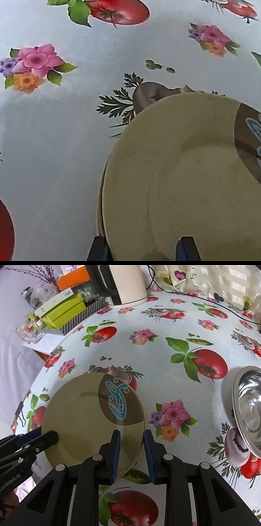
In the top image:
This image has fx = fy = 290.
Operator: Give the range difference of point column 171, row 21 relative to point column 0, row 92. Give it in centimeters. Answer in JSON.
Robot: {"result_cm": 10}
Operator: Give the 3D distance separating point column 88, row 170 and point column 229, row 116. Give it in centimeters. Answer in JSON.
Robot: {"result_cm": 9}
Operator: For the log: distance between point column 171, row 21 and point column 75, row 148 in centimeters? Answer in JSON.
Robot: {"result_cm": 19}
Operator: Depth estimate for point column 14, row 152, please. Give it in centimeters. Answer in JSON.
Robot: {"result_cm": 17}
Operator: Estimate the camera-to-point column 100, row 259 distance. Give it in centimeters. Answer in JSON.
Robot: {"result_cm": 9}
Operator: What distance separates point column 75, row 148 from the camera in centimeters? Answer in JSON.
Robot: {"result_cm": 18}
